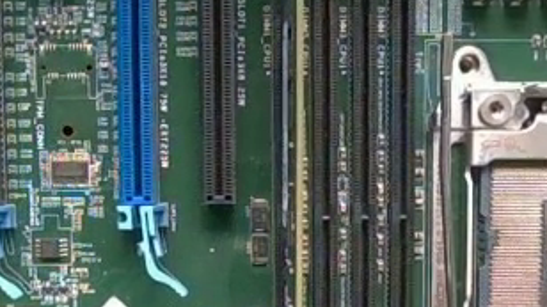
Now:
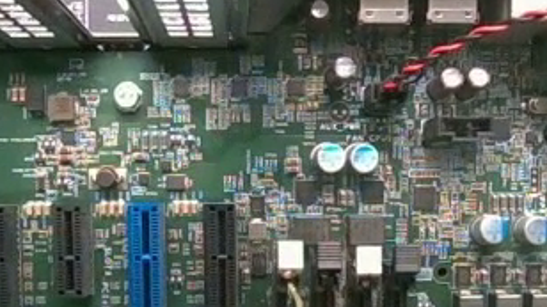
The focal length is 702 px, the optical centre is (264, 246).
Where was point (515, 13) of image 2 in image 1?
out of view
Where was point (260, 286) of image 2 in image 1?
out of view
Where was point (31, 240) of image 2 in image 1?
out of view
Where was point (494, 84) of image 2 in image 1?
out of view
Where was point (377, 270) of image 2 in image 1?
out of view
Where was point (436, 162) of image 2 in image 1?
out of view
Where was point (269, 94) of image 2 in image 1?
out of view
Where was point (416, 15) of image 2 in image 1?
out of view
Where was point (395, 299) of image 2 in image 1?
out of view
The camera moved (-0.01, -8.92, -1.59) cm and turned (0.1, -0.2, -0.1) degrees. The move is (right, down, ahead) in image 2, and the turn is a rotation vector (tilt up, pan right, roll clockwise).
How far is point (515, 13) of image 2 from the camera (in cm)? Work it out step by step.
Same point in image 1: out of view, so can't triangulate
Estimated depth ≈ 17.1 cm
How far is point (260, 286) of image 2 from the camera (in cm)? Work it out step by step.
Same point in image 1: out of view, so can't triangulate
Estimated depth ≈ 20.1 cm
